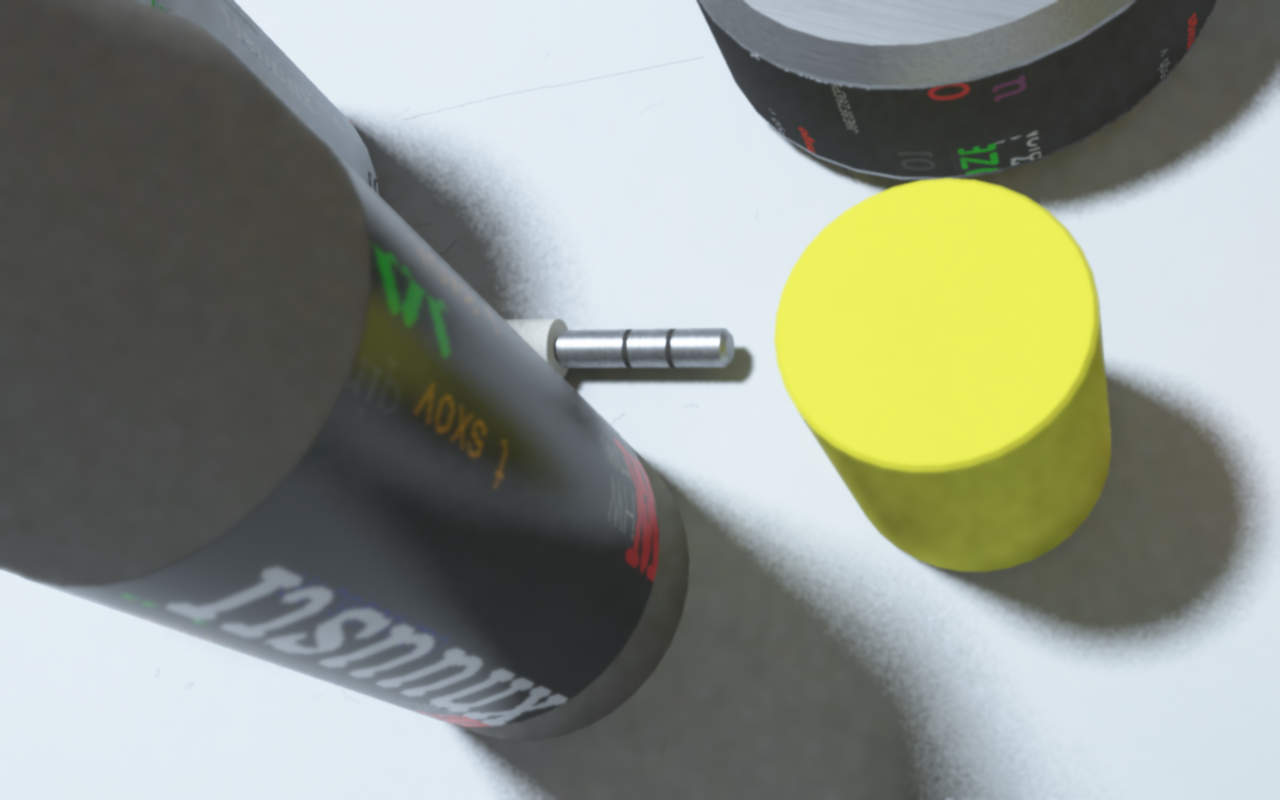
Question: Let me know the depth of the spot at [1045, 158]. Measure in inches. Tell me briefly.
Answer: The depth is 8.6 in.

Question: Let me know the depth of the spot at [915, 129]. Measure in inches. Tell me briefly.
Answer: The depth is 8.1 in.

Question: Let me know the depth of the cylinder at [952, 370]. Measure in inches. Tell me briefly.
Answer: The depth is 6.3 in.

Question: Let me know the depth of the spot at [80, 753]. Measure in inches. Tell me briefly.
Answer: The depth is 9.4 in.

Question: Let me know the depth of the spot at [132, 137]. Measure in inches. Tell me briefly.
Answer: The depth is 4.1 in.

